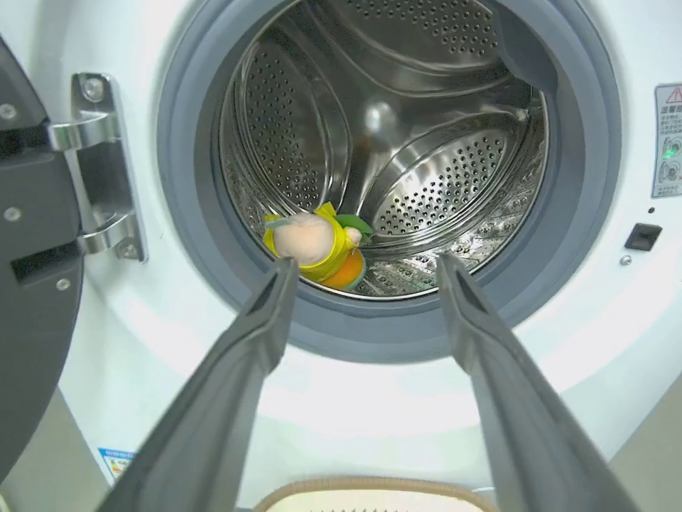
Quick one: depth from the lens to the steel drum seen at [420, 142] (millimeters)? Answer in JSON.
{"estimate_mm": 613}

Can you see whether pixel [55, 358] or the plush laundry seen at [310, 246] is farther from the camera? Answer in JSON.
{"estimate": "plush laundry seen at [310, 246]"}

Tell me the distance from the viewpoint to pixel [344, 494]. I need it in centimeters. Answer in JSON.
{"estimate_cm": 40.2}

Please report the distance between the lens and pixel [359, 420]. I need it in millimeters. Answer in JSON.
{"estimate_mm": 370}

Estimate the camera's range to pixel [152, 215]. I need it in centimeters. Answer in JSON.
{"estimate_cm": 28.7}

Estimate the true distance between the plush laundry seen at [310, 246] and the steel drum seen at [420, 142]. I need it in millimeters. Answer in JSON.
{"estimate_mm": 326}

